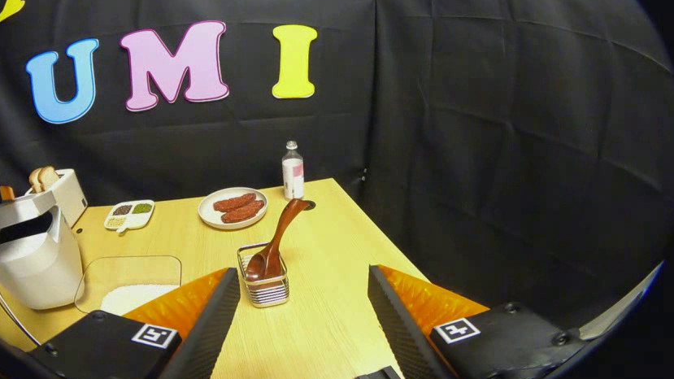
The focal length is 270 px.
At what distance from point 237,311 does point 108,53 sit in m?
0.910

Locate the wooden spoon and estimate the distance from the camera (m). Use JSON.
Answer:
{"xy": [279, 235], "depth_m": 0.438}

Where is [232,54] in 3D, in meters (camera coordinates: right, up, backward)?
(-0.326, 0.490, -0.681)

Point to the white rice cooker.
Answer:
(35, 255)

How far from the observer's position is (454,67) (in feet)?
2.290

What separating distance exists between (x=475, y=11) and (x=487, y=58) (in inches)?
7.26

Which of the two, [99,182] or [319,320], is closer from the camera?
[319,320]

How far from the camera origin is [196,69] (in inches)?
25.60

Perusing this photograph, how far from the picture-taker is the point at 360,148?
108.6cm

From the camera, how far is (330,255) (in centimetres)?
55.4

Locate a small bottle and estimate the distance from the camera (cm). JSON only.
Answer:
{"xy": [292, 170], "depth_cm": 70.8}

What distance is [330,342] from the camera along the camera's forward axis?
355mm

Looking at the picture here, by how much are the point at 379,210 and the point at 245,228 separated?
2.177ft

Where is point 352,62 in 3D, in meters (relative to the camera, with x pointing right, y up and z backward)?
(0.074, 0.544, -0.885)

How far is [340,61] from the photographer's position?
0.862m

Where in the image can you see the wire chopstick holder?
(264, 284)

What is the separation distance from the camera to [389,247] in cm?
57.9

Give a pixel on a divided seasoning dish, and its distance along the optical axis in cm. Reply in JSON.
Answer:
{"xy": [130, 213], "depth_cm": 60.3}

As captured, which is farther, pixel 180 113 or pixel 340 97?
pixel 340 97

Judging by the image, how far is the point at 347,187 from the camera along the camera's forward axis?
3.781 ft

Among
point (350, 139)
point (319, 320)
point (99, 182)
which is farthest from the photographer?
point (350, 139)

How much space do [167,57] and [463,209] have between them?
1.129m
